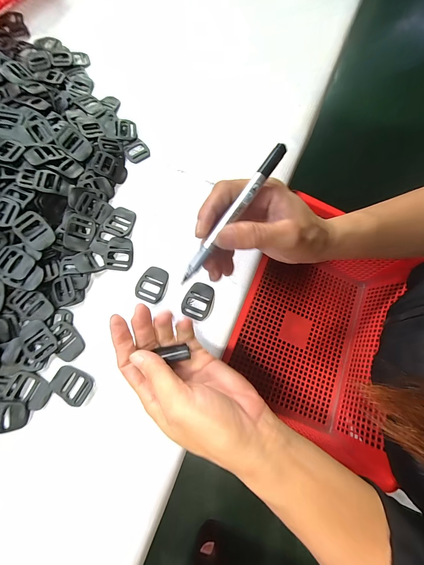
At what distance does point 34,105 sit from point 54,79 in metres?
0.068

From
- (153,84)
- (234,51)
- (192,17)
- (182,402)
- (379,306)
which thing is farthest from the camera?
(153,84)

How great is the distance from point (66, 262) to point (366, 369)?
1.341 ft

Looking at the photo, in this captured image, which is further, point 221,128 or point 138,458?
point 221,128

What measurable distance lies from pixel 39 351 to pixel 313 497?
0.257 meters

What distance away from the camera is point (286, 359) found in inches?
15.58

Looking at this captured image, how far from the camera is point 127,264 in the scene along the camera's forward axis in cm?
28.6

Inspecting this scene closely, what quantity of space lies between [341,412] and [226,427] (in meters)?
0.297

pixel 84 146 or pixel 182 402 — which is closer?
pixel 182 402

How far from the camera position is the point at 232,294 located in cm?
27.9

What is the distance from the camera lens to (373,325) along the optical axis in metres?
0.389

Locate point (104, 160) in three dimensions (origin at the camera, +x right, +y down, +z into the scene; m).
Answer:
(-0.126, -0.143, 0.305)

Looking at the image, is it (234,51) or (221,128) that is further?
(221,128)

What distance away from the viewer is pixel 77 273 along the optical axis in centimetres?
27.2

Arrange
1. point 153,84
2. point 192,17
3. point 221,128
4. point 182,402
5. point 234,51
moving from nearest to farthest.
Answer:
point 182,402 → point 192,17 → point 234,51 → point 153,84 → point 221,128

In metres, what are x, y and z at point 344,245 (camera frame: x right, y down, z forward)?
(0.117, -0.033, 0.230)

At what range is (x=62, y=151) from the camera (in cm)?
29.8

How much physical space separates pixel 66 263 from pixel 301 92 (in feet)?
3.437

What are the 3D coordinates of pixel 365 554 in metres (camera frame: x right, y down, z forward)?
(0.102, 0.181, 0.173)

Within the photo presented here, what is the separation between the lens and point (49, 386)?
24.7 cm

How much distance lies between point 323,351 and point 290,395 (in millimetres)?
88

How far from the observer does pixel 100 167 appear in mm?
302

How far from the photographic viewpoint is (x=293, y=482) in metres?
0.170
